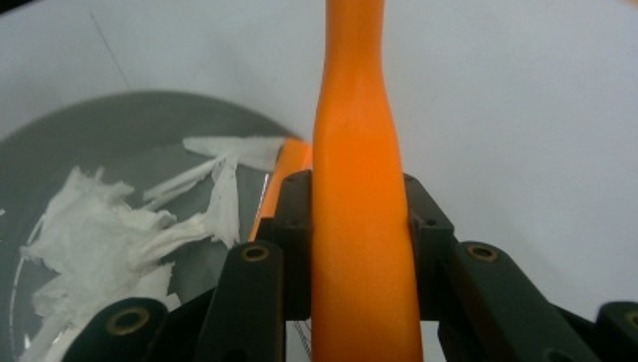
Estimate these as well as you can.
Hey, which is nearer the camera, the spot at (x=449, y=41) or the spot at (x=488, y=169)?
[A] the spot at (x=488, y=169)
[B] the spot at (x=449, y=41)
[A]
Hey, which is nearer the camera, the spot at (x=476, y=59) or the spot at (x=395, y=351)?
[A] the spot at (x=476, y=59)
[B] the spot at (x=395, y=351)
[B]
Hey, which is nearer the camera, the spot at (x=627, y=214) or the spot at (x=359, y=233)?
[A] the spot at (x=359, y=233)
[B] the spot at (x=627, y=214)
[A]
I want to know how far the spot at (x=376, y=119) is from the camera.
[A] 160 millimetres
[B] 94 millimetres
[B]
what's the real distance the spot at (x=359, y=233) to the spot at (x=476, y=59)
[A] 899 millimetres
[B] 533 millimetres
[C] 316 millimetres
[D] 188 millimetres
[D]
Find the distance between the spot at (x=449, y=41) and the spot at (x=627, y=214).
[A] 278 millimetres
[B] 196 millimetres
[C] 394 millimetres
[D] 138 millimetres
[D]
